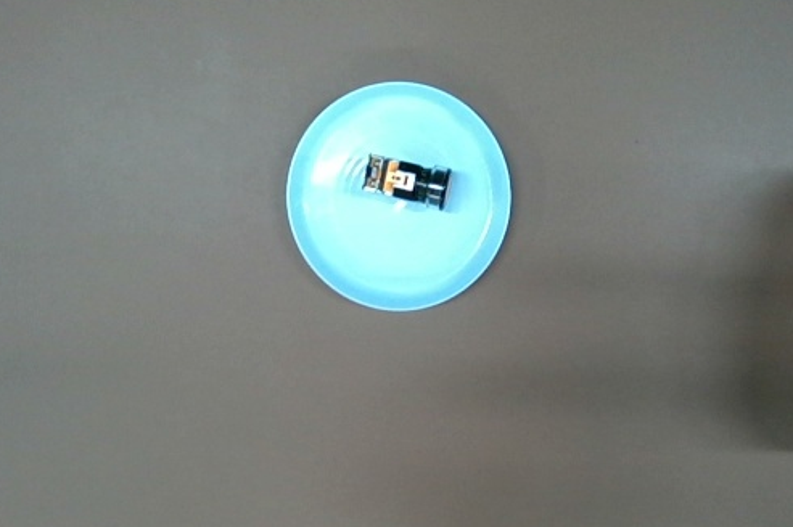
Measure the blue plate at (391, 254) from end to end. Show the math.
Physical size ≈ 18.6 cm
Edges: (319, 275), (478, 116)
Size in pixels = sqrt((478 - 319)^2 + (275 - 116)^2) = 225 px
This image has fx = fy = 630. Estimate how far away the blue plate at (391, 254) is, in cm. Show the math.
Depth = focal length * physical size / size in pixels = 630 * 18.6 / 225 = 52.1 cm
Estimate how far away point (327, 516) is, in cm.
59.6
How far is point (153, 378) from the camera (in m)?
0.565
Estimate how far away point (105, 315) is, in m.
0.552
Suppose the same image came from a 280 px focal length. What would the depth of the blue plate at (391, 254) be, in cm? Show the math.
Depth = focal length * physical size / size in pixels = 280 * 18.6 / 225 = 23.1 cm
